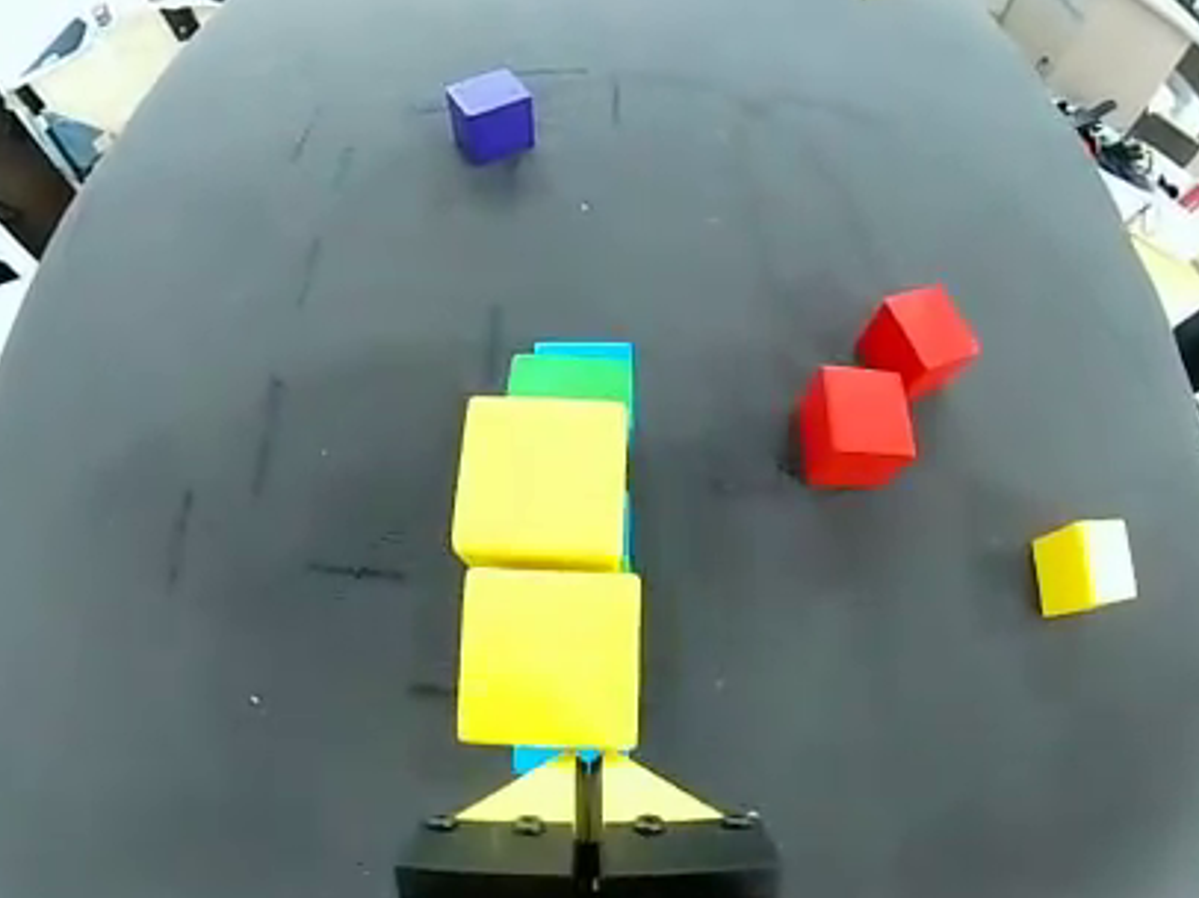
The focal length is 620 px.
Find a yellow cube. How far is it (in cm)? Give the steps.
Location: (547, 639)
Edge pixels: (462, 655), (639, 663)
Span in pixels = sqrt((639 - 462)^2 + (663 - 655)^2) = 177 px
True span: about 3.0 cm
Depth = focal length * true span / span in pixels = 620 * 3.0 / 177 = 10.5 cm
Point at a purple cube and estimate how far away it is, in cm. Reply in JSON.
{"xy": [488, 107], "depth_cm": 21.9}
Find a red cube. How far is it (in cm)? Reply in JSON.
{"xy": [857, 420], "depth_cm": 17.9}
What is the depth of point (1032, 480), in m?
0.207
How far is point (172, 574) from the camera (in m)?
0.195
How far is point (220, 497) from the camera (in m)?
0.203
